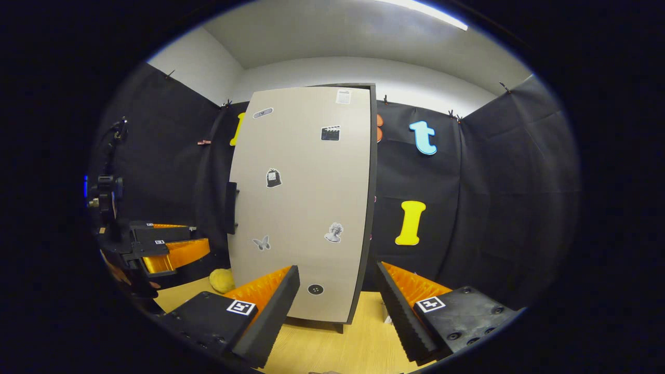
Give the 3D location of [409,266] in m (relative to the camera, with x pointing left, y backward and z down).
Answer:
(-0.480, -0.880, 0.546)

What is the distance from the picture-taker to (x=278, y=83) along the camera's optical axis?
108.7 cm

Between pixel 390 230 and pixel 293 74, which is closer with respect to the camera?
pixel 390 230

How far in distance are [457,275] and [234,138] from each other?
176.8 centimetres

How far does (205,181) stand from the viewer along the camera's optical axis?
0.858 m

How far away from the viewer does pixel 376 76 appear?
1065 mm

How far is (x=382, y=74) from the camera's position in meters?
1.066

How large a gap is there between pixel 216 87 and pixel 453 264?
234.8 cm

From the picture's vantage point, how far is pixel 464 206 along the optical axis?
0.811 m

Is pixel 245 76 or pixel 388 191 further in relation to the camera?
pixel 245 76

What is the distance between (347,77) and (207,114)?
1.150 meters

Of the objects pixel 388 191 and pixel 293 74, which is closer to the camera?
pixel 388 191

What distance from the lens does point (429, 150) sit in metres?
0.925

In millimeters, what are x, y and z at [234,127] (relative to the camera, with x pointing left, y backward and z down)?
(691, -927, -500)

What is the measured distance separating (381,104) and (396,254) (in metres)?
1.121

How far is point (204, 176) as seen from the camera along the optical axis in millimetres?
855

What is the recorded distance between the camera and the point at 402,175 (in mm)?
930

